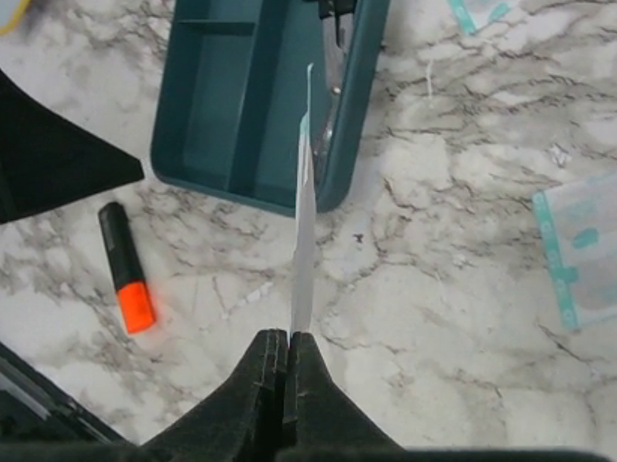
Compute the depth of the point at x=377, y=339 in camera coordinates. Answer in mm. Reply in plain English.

The camera is 328 millimetres from the point at x=377, y=339.

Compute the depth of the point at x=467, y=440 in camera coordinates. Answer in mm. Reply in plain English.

The camera is 293 millimetres from the point at x=467, y=440.

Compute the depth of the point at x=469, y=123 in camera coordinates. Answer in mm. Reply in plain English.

The camera is 303 millimetres from the point at x=469, y=123.

